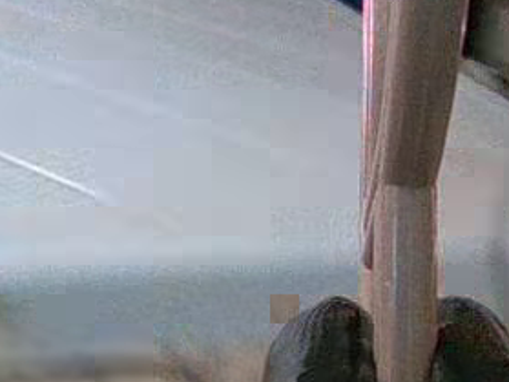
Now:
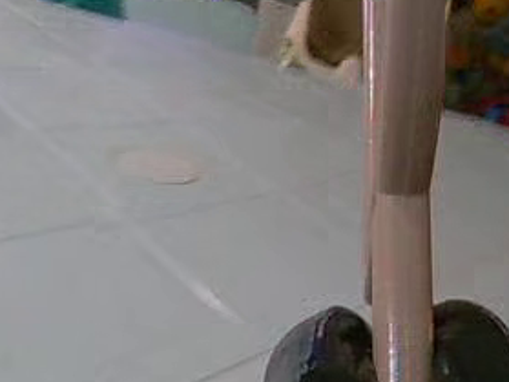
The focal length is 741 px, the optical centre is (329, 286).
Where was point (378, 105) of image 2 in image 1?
on the gripper
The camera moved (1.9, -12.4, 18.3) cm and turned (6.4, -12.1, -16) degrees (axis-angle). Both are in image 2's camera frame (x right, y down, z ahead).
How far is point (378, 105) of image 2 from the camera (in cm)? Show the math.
Same point in image 1: it moves with the camera, so can't triangulate
Depth ≈ 9.0 cm
